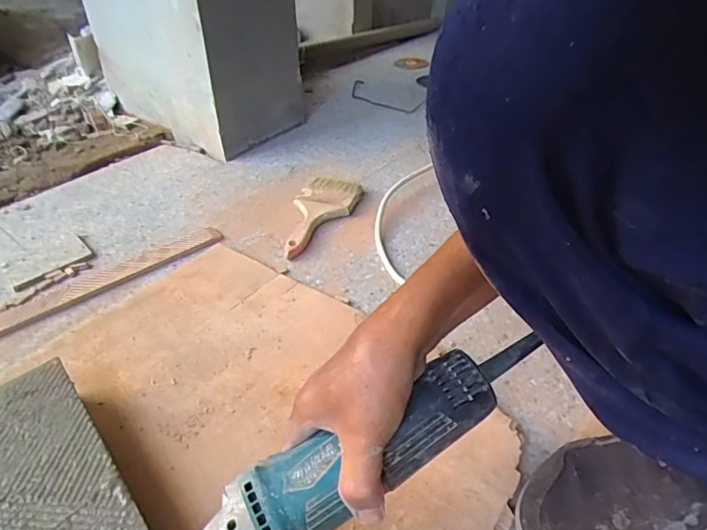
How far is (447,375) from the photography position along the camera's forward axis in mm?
356

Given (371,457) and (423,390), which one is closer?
(371,457)

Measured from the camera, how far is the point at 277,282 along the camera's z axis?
0.666 m

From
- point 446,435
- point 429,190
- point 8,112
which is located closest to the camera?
point 446,435

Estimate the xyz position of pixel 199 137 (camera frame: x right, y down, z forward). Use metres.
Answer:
(-0.299, -0.247, 0.962)

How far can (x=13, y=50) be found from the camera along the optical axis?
1354 mm

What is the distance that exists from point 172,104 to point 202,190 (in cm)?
23.2

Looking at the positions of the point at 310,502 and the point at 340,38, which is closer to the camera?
the point at 310,502

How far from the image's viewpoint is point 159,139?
100.5 cm

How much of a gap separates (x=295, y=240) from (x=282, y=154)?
1.015 ft

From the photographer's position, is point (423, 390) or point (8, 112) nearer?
point (423, 390)

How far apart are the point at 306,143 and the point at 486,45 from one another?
856 millimetres

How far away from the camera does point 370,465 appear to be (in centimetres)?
31.2

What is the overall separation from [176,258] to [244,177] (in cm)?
24.5

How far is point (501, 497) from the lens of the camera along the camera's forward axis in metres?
0.429

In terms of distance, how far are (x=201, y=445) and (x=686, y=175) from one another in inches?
18.18

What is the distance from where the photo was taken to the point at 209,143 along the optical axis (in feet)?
3.136

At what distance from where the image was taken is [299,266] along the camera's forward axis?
0.707 m

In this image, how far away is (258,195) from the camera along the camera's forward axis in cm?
86.4

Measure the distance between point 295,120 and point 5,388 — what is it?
0.783 metres

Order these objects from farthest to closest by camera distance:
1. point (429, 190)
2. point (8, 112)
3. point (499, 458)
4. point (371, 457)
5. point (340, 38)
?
point (340, 38) > point (8, 112) > point (429, 190) > point (499, 458) > point (371, 457)

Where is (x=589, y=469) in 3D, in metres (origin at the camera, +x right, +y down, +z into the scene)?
(0.200, 0.173, 0.418)

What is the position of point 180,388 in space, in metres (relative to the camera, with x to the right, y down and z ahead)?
(-0.188, 0.134, 0.537)
